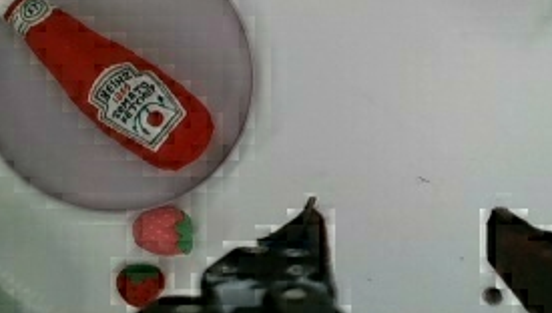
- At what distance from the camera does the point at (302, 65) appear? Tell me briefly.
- The camera is 0.502 m from the point at (302, 65).
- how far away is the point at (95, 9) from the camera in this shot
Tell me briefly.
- It's 0.501 m away.
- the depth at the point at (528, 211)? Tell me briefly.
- Its depth is about 0.505 m.
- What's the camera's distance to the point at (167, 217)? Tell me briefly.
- I'd estimate 0.515 m.
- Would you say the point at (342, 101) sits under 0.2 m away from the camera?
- no
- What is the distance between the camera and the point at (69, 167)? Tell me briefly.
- That's 0.521 m.
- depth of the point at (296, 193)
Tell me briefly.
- 0.507 m, roughly.
